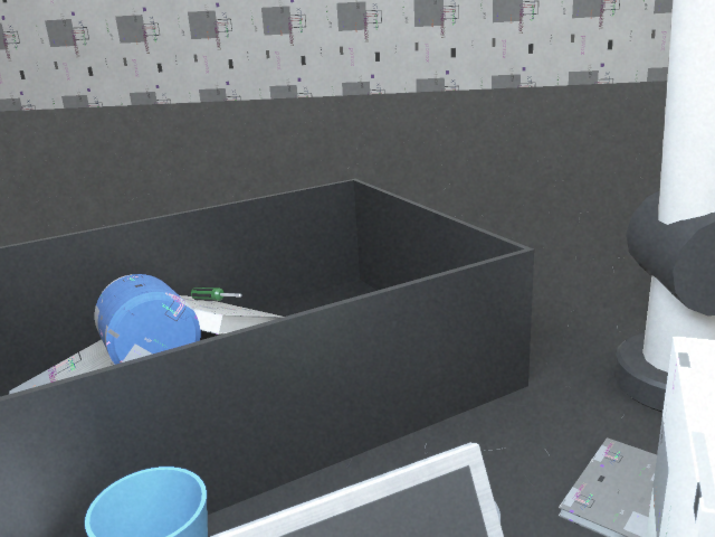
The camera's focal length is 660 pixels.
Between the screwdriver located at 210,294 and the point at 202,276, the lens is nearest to the screwdriver located at 210,294.
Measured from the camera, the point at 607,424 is 0.689 m away.
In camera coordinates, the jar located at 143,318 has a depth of 0.580 m.
